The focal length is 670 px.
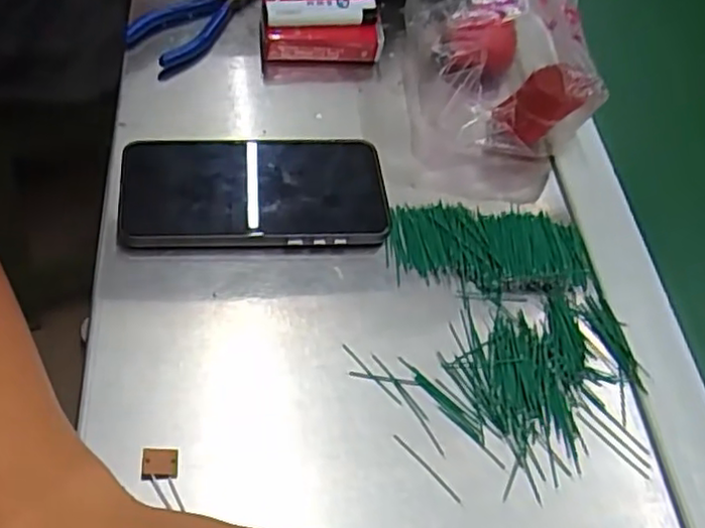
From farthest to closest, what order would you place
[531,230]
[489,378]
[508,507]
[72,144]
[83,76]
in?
[72,144] → [83,76] → [531,230] → [489,378] → [508,507]

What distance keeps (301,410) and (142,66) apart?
28.6 centimetres

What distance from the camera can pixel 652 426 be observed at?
382mm

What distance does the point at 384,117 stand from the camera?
1.676ft

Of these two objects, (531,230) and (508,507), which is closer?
(508,507)

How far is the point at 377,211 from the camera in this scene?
0.412 m

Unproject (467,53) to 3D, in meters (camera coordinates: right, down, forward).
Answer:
(0.072, -0.136, 0.447)

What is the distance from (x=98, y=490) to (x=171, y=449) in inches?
3.40

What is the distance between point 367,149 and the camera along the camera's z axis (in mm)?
442

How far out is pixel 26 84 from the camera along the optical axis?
2.360ft

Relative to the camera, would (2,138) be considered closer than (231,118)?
No

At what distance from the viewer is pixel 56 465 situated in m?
0.230

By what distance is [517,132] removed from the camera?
47.5 centimetres

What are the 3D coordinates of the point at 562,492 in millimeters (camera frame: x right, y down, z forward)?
(102, 114, 352)

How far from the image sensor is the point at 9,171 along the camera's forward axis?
0.877 m

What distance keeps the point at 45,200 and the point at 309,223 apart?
0.669m

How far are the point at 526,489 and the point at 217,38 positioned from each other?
370 mm

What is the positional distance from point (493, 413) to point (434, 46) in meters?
0.240

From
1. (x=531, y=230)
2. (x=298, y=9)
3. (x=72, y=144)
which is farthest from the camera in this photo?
(x=72, y=144)

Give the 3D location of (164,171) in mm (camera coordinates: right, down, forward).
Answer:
(-117, -58, 403)

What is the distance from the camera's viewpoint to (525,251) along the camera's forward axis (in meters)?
0.418

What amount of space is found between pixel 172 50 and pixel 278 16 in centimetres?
8.0

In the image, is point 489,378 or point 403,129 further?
point 403,129
